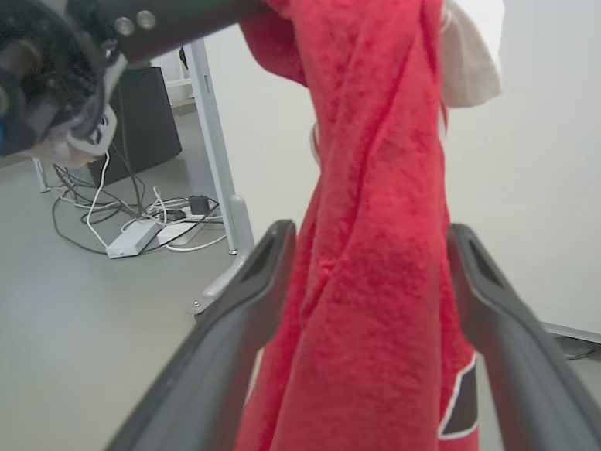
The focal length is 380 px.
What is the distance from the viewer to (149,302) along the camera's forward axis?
101.4 centimetres

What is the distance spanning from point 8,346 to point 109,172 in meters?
0.955

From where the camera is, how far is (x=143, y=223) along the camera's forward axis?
136.0 cm

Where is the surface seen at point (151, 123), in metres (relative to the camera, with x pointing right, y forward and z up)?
(-0.713, 1.981, 0.498)

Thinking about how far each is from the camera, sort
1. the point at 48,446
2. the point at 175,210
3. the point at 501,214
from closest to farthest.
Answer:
the point at 501,214 → the point at 48,446 → the point at 175,210

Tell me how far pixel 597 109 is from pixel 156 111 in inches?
77.31

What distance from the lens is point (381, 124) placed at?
0.095 m

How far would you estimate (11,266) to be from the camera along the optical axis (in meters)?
1.297

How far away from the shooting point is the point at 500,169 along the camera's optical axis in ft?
1.800

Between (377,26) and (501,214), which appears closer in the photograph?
(377,26)

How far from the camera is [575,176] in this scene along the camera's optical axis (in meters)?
0.490

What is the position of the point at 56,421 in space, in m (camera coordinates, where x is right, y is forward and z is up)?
(-0.420, 0.738, -0.341)

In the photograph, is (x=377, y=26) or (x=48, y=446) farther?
(x=48, y=446)

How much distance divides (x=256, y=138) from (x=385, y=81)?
0.729 m

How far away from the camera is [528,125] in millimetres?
498

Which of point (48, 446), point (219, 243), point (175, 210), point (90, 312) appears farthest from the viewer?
point (175, 210)

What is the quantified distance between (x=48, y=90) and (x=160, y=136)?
6.815 feet

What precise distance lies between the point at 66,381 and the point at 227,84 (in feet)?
2.159

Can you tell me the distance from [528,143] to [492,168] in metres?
0.066

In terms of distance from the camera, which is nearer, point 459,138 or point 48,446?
point 459,138

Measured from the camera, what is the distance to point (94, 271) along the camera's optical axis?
1191 millimetres

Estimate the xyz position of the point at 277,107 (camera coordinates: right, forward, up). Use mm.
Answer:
(-43, 738, 225)

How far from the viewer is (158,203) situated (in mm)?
1518
